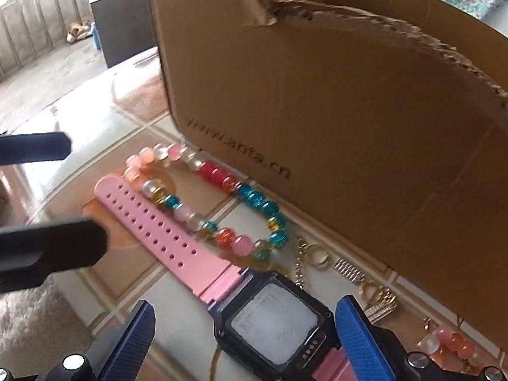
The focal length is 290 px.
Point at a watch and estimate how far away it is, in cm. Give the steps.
Pixel: (270, 325)
Endpoints: (218, 344), (272, 270)
Apparent size = sqrt((272 - 218)^2 + (344 - 270)^2) = 92 px
Real size ≈ 4.4 cm
Depth = focal length * real size / apparent size = 290 * 4.4 / 92 = 13.9 cm
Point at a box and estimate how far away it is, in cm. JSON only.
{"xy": [375, 106], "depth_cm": 9.4}
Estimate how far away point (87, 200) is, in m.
0.180
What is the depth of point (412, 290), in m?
0.147
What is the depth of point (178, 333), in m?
0.137
